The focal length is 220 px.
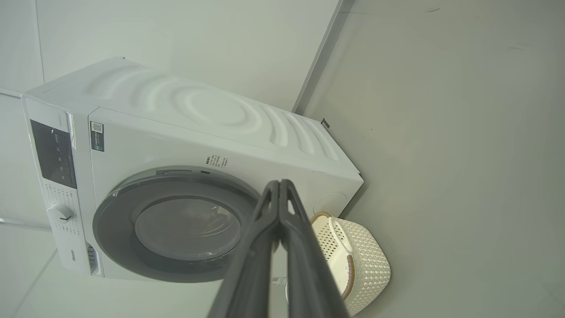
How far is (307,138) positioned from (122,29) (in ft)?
2.570

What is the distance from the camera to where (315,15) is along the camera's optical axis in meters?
0.884

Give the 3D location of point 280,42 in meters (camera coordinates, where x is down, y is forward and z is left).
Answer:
(-0.485, 0.916, 0.000)

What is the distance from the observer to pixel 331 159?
57.5 centimetres

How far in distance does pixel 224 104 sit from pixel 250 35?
47.6 cm

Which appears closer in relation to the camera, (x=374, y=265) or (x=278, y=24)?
(x=374, y=265)

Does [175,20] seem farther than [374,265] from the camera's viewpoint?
Yes

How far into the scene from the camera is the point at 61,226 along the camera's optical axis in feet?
1.400

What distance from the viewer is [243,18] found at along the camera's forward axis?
0.840 m

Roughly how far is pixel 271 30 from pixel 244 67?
0.185 m

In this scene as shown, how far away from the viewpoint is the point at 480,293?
1.062 ft

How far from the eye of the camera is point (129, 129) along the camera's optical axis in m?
0.368

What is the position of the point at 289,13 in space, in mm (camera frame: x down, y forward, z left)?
(-575, 865, -35)

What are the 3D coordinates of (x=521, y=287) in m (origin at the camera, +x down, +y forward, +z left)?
(0.179, 0.278, -0.332)

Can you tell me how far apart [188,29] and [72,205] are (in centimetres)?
71.6

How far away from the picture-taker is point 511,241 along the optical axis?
1.007 feet

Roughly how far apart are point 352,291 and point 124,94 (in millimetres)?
603

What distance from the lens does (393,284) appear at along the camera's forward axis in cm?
46.5

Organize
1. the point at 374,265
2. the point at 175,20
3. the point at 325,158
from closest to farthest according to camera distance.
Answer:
1. the point at 374,265
2. the point at 325,158
3. the point at 175,20

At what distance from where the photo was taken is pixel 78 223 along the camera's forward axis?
432mm

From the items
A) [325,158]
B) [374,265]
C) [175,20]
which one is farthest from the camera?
[175,20]

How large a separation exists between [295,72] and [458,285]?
0.908 meters
